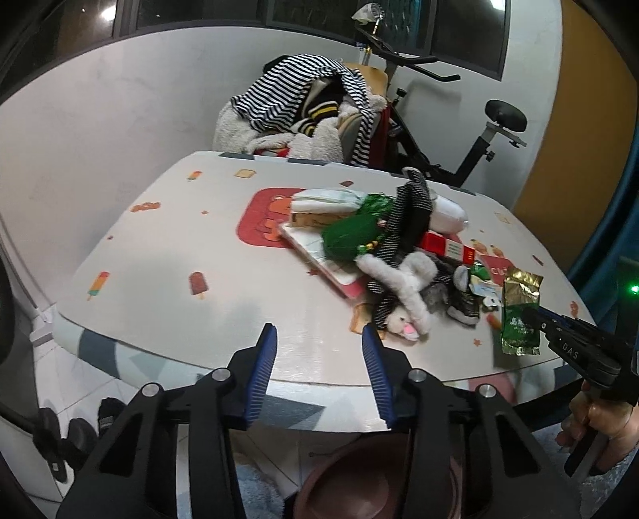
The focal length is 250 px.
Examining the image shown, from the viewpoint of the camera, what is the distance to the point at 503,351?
9.02 inches

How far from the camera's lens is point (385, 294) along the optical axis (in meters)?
0.26

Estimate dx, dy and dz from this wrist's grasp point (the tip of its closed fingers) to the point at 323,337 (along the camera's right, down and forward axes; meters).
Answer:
(0.006, 0.036, 0.107)

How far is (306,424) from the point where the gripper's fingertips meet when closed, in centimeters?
11.5

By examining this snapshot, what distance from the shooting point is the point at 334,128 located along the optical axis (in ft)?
2.18

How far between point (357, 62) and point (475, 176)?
1.03 m

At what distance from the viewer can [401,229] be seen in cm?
28.9

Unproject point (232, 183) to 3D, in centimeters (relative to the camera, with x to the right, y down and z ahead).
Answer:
(-17.3, -16.6, 45.7)

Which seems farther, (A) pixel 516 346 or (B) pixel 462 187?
(B) pixel 462 187

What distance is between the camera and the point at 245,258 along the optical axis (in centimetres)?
30.6

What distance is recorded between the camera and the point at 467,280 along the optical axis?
238mm

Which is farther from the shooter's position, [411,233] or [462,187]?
[462,187]

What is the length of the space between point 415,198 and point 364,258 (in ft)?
0.32

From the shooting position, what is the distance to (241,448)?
49.6 cm

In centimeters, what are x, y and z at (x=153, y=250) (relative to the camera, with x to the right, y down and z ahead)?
(-23.7, -2.2, 29.7)

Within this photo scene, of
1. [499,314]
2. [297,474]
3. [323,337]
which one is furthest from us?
[297,474]

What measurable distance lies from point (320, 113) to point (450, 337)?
2.520 ft

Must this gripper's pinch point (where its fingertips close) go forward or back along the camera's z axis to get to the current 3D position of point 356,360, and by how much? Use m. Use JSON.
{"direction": "forward", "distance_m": 0.091}

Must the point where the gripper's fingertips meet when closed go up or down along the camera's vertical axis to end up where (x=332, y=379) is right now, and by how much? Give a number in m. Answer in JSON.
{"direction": "down", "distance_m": 0.068}

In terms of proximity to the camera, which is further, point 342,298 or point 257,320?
point 342,298

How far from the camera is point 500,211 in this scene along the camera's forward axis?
543 mm

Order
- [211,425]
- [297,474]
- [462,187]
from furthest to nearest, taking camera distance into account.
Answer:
1. [462,187]
2. [297,474]
3. [211,425]

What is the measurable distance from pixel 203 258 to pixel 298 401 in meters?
0.21

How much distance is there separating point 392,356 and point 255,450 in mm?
640

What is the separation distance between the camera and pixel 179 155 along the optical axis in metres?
0.87

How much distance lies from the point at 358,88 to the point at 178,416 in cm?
97.4

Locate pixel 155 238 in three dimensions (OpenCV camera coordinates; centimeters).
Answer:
(-24.7, -4.0, 31.4)
